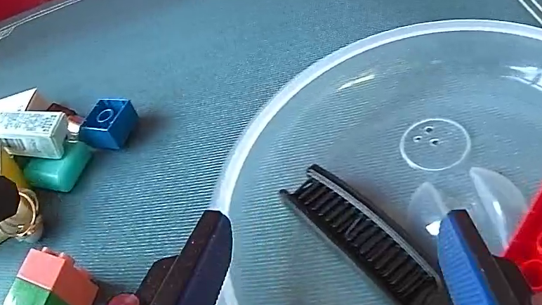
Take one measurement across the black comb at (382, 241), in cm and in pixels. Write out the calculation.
True span ≈ 2.4 cm
Edge pixels: (357, 267), (397, 226)
Span in the image = √((397 − 357)² + (267 − 226)²) = 57 px
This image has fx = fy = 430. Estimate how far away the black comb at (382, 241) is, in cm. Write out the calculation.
Distance = focal length × true span ÷ span in the image = 430 × 2.4 ÷ 57 = 18.1 cm
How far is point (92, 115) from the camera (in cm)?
27.6
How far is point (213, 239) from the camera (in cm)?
10.1
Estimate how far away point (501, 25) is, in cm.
23.1
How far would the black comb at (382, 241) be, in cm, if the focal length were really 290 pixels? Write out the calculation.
Distance = focal length × true span ÷ span in the image = 290 × 2.4 ÷ 57 = 12.2 cm
